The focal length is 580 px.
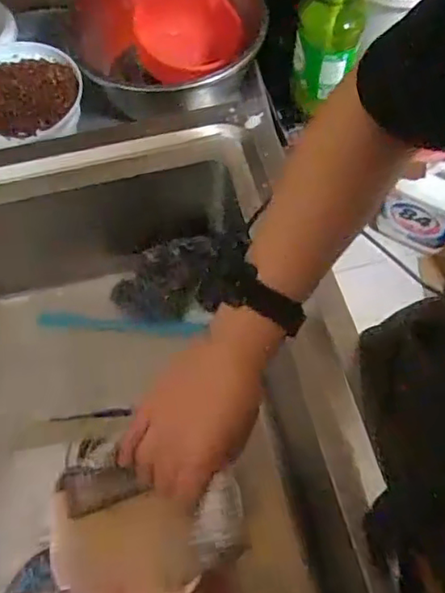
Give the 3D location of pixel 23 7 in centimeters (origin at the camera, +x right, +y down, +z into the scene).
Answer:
(-34.3, -49.5, 90.6)

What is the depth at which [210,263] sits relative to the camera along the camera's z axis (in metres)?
0.822

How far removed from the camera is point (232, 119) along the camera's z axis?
70.9 centimetres

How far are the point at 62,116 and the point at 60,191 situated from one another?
14.2 centimetres

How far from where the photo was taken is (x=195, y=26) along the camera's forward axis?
96.5 centimetres

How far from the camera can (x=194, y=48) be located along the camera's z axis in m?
1.008

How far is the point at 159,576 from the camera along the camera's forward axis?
473 millimetres

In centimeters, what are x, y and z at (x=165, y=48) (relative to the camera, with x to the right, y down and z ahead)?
(-10.2, -45.4, 98.9)

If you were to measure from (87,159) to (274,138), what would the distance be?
0.229m

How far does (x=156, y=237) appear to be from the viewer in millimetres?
803

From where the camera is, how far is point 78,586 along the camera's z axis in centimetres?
46.1

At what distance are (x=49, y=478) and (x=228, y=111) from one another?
505mm

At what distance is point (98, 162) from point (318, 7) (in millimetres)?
382

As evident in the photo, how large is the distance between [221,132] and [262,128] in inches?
2.02

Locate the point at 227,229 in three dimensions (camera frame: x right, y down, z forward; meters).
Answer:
(0.006, -0.096, 0.782)

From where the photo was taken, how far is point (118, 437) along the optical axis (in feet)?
2.611

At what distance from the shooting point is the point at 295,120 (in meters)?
0.911
